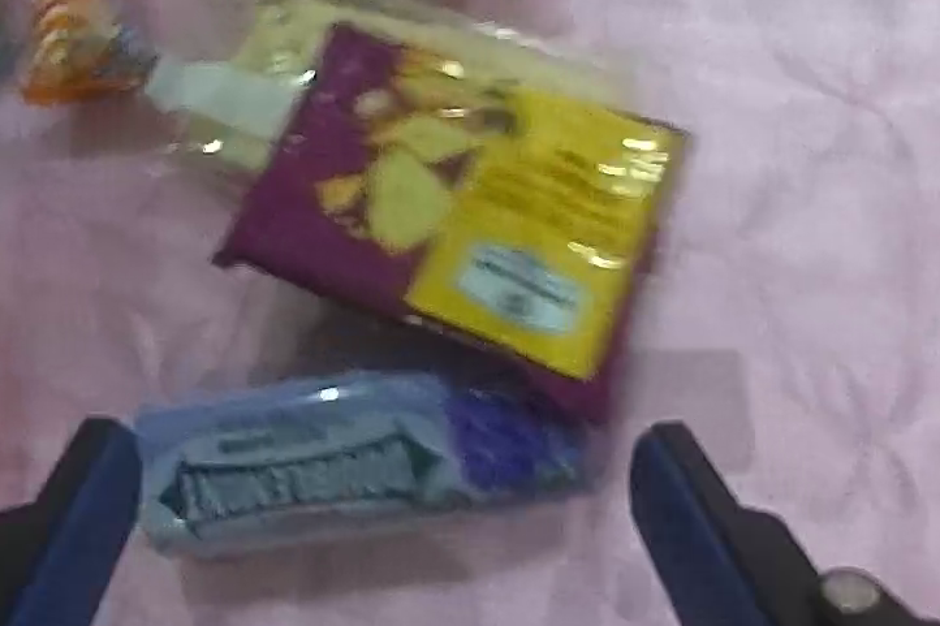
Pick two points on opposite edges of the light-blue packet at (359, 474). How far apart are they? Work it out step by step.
True span: about 2.7 cm
Opposite edges: (344, 375), (369, 531)
Span in pixels = sqrt((369 - 344)^2 + (531 - 375)^2) = 158 px
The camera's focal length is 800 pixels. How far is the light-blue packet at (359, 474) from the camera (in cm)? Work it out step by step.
Depth = focal length * true span / span in pixels = 800 * 2.7 / 158 = 13.7 cm
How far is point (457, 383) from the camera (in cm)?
13.1
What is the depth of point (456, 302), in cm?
12.9
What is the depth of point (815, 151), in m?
0.15
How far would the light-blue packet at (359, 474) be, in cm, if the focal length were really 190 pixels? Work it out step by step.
Depth = focal length * true span / span in pixels = 190 * 2.7 / 158 = 3.2 cm
